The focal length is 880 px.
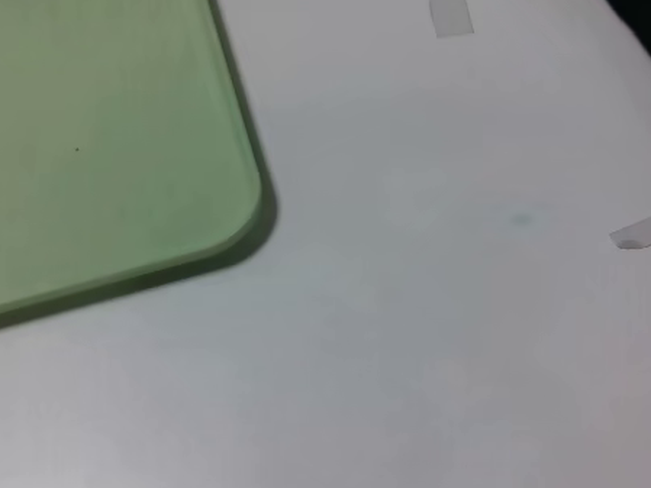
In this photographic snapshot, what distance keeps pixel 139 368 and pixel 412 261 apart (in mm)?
131

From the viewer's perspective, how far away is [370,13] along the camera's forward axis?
0.479 metres

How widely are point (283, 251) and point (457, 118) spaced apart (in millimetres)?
112

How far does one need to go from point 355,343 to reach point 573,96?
170 mm

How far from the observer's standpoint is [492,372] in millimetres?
373

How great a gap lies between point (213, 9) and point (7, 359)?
0.720ft

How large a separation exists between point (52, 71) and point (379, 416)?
0.829 feet

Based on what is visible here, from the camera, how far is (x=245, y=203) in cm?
41.6

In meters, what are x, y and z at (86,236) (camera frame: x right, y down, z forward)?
(-0.113, -0.003, 0.413)

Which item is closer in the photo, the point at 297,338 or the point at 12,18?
the point at 297,338

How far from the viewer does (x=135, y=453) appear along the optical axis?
365 mm

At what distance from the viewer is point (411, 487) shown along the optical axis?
1.153 ft

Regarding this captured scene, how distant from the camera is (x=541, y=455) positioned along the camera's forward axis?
35.5cm

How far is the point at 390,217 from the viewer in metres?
0.414

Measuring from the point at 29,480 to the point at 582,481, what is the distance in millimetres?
221

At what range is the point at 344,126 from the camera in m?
0.443

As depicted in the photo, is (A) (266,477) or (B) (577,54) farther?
(B) (577,54)

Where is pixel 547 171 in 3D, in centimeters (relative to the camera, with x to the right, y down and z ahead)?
(10.4, -3.4, 42.1)

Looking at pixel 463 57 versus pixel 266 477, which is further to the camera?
pixel 463 57

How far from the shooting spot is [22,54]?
0.472 meters

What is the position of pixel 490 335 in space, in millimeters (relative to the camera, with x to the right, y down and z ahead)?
(71, 39, 382)
